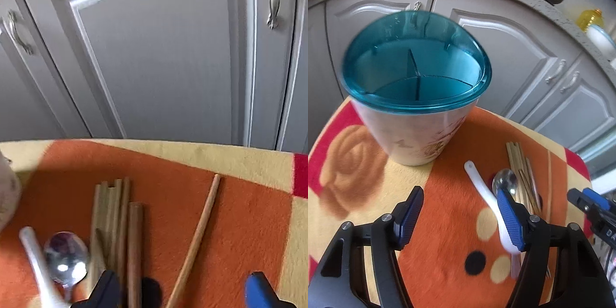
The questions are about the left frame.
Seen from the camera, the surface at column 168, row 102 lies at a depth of 531 millimeters.
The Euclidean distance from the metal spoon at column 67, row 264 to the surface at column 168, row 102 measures 405 millimeters.
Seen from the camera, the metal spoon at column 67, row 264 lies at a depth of 182 millimeters.
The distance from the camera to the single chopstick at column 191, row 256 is 178 millimeters.
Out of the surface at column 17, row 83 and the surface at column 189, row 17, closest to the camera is the surface at column 189, row 17.
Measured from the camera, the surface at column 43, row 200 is 250 millimeters away.
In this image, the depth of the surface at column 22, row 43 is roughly 464 millimeters.
